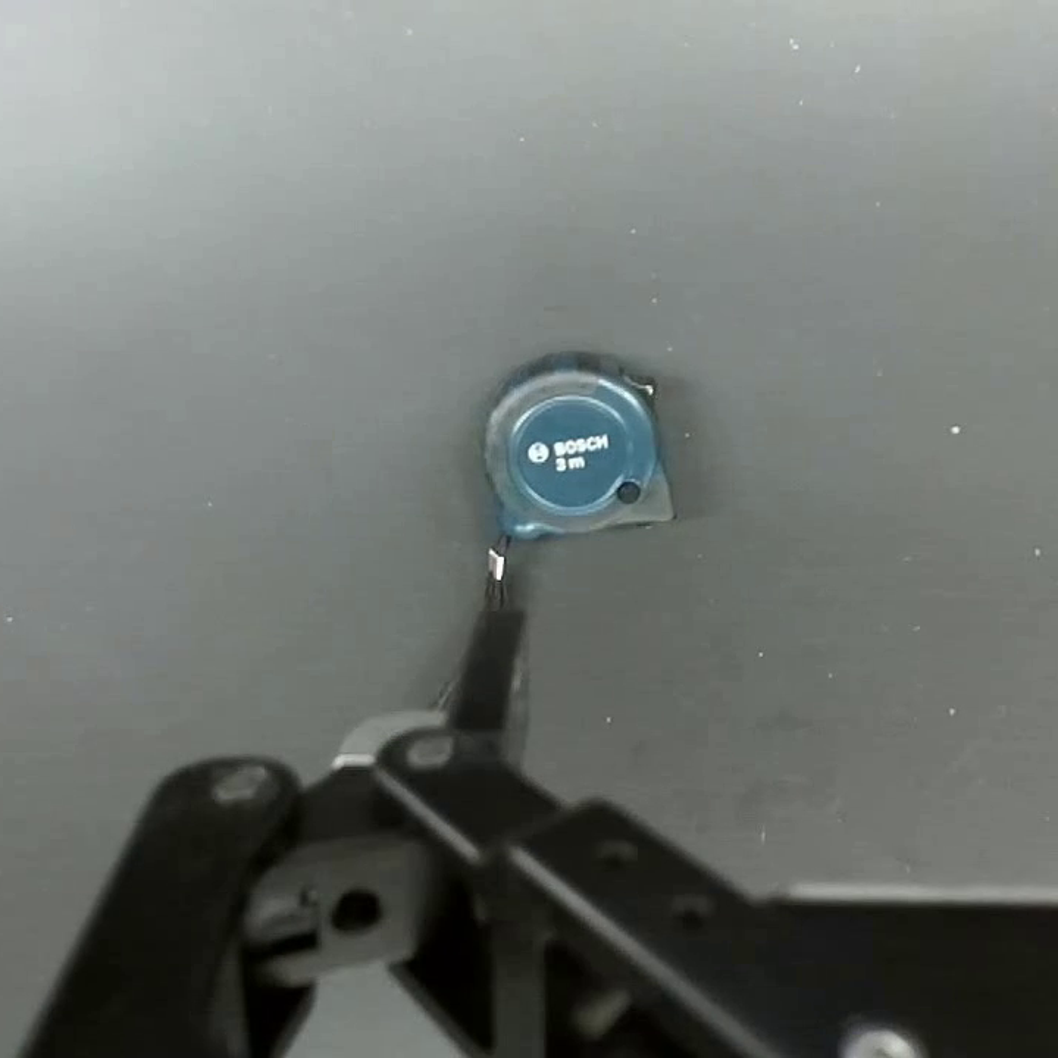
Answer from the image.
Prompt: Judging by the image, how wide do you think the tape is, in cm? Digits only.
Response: 5.9

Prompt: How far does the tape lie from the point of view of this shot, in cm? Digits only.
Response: 36.2

